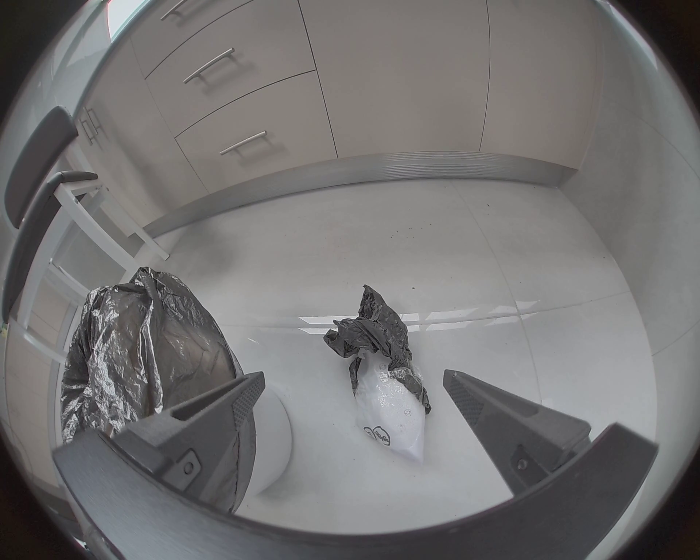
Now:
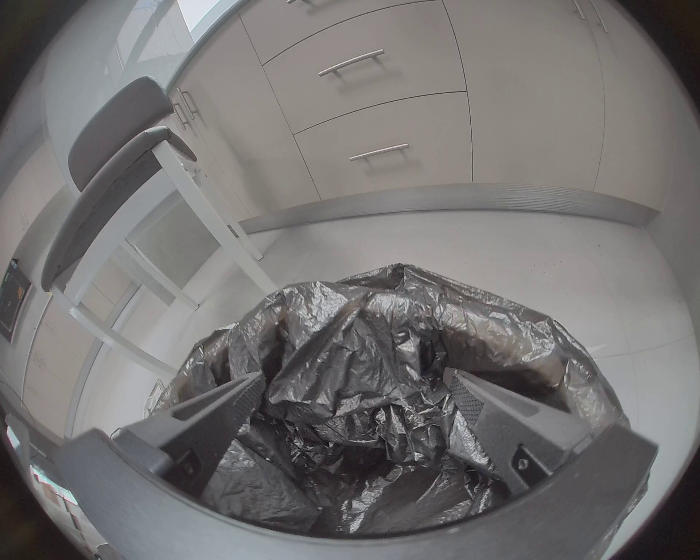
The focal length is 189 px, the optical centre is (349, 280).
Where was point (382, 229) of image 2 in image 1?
[265, 214]
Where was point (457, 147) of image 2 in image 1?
[315, 126]
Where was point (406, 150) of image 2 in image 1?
[268, 137]
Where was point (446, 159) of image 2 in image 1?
[307, 139]
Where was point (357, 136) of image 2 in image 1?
[225, 131]
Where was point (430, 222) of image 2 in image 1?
[308, 201]
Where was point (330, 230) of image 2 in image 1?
[224, 221]
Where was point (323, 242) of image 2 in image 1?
[216, 234]
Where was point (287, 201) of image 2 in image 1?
[183, 199]
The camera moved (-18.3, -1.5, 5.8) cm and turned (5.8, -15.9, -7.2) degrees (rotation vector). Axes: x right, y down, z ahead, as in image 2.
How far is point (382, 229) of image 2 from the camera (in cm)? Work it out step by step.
In image 1: (265, 214)
Lens distortion: too large to triangulate
Estimated depth ≈ 57.4 cm
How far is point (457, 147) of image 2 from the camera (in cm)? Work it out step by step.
In image 1: (315, 126)
Lens distortion: too large to triangulate
Estimated depth ≈ 35.2 cm
